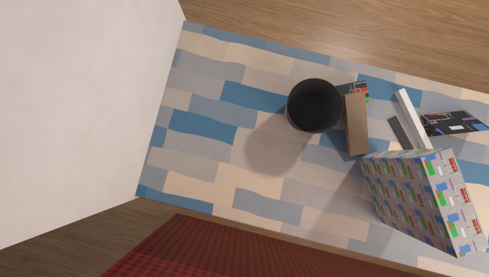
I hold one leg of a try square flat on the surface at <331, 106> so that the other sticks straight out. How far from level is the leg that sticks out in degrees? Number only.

9

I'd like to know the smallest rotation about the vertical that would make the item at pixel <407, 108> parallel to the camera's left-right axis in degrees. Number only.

67

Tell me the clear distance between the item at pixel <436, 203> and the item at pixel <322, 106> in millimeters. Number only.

122

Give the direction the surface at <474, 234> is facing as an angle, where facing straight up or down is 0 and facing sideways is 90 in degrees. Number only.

0

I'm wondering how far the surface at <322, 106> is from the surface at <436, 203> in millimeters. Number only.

344

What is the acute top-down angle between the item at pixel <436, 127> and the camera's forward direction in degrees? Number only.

83

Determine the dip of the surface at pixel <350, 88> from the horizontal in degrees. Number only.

0

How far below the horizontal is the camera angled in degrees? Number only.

86

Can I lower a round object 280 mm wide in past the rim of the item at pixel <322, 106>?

no

